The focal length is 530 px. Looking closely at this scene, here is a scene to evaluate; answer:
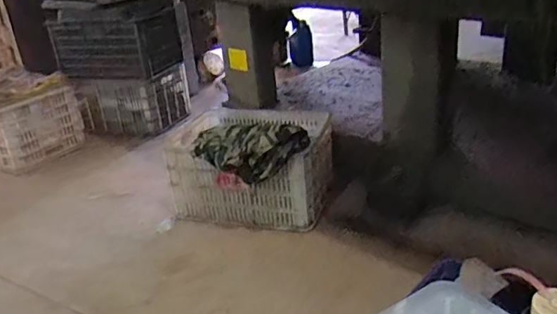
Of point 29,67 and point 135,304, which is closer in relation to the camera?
point 135,304

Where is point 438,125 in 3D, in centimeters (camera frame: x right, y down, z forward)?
(44.0, -8.7, 143.4)

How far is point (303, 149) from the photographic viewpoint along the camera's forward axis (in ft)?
4.811

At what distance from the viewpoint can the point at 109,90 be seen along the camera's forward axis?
7.957ft

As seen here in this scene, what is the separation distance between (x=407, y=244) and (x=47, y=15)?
78.75 inches

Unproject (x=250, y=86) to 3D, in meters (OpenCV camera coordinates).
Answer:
(-0.106, -0.267, 2.008)

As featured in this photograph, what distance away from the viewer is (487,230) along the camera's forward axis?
1420 mm

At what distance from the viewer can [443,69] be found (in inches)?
55.55

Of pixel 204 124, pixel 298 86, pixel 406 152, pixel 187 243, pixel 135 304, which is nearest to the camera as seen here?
pixel 135 304

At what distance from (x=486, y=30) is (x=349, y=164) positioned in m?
0.957

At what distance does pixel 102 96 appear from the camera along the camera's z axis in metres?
2.431

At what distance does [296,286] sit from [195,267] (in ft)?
0.931

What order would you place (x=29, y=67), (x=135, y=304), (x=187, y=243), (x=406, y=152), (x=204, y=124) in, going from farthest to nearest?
(x=29, y=67)
(x=204, y=124)
(x=406, y=152)
(x=187, y=243)
(x=135, y=304)

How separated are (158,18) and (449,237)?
5.494 ft

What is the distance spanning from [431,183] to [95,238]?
0.985 metres

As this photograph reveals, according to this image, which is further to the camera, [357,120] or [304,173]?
[357,120]

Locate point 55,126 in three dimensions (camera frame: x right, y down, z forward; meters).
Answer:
(-0.922, -0.128, 2.212)

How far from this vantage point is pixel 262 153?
1.414m

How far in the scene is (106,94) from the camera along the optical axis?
2428mm

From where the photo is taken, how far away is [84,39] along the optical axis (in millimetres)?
2368

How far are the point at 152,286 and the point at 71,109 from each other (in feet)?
4.023

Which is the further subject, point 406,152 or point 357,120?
point 357,120

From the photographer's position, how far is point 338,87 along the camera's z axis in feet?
7.177
